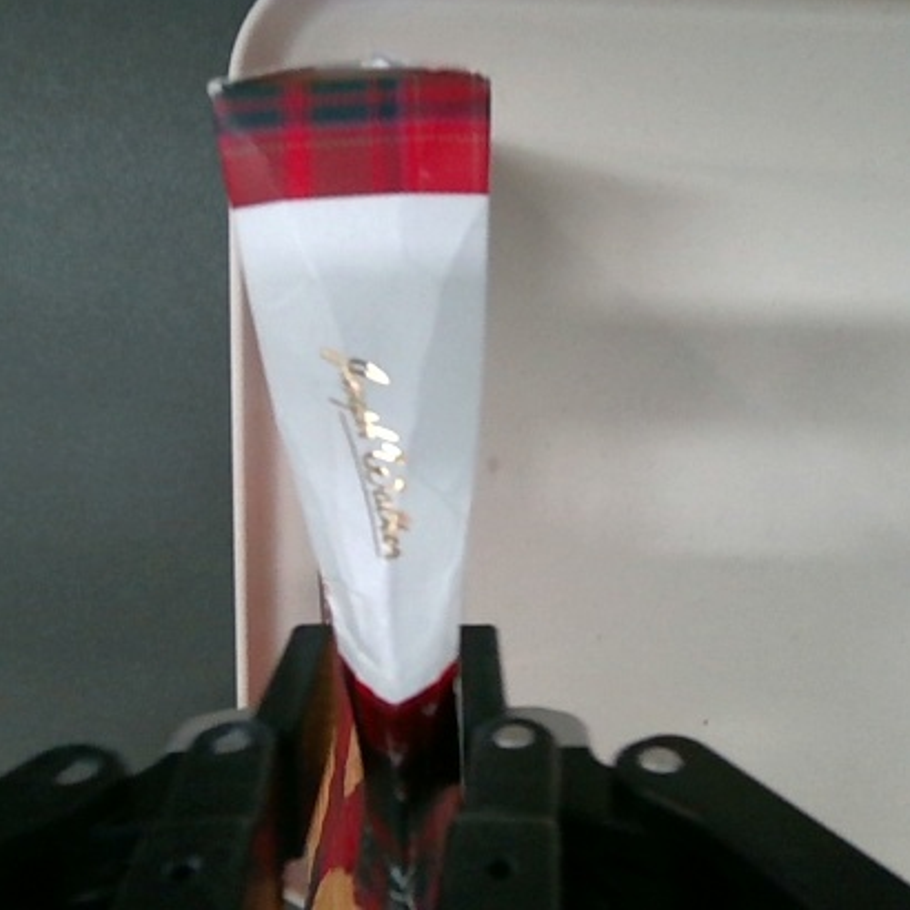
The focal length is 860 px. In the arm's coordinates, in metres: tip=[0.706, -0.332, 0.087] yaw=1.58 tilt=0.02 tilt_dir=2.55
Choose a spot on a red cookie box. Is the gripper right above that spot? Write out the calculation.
Red cookie box: at (367, 402)
Where the gripper would land: (386, 664)
Gap right in the image ≈ 0.001 m
Gap up in the image ≈ 0.056 m
Image right, in the arm's axes = (cos(yaw), sin(yaw)) = (cos(1.58), sin(1.58)) = (-0.009, 1.000)
Image up, in the arm's axes = (-sin(yaw), cos(yaw)) = (-1.000, -0.009)
Move = gap right × image right + gap up × image up = 0.001 × (-0.009, 1.000) + 0.056 × (-1.000, -0.009) = (-0.056, 0.000) m
Target = tip + move = (0.706, -0.332) + (-0.056, 0.000) = (0.650, -0.332) m
Distance to move = √((-0.056)² + 0.000²) = 0.056 m
Lined up (within 0.02 m)? 0.056 ≥ 0.02, so no
